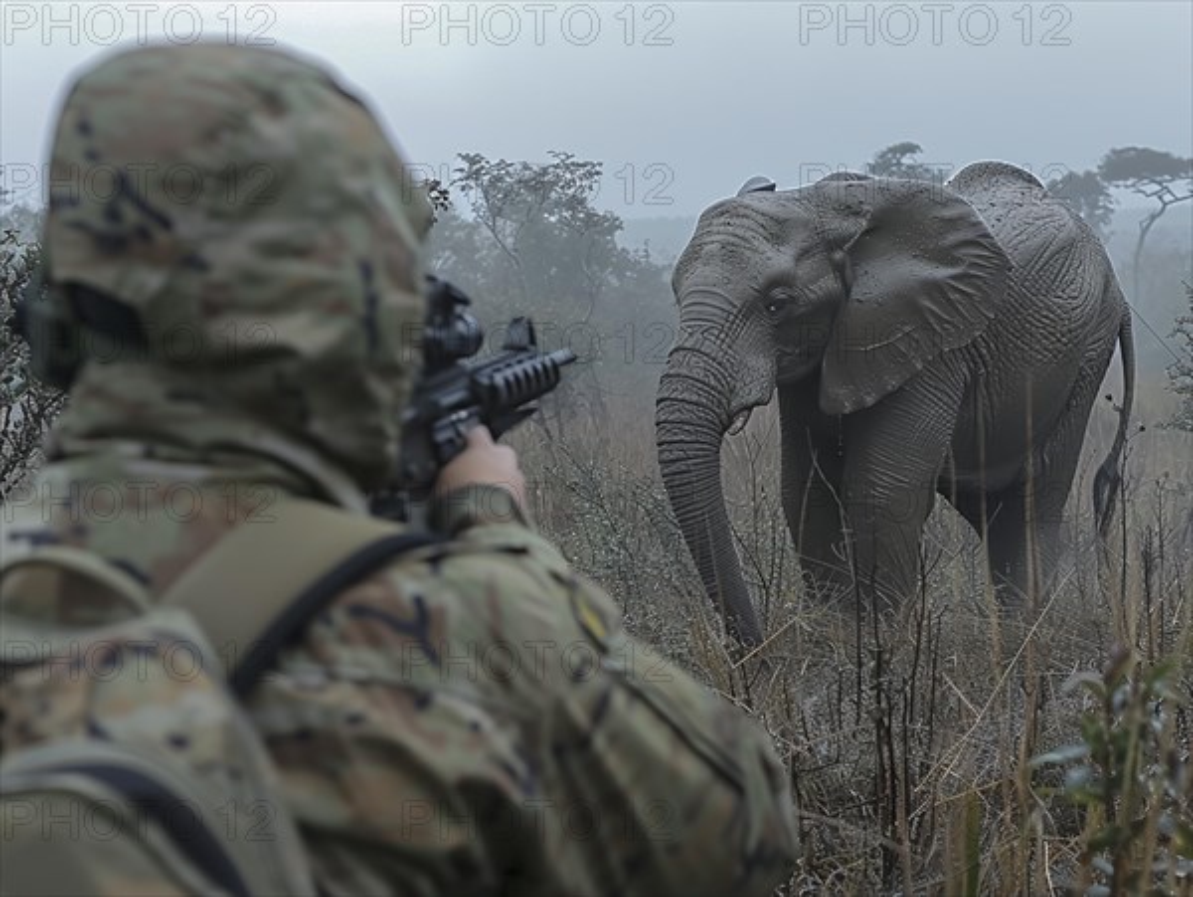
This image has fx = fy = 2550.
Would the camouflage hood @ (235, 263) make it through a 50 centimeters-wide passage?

Yes.

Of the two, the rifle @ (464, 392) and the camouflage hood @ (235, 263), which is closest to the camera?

camouflage hood

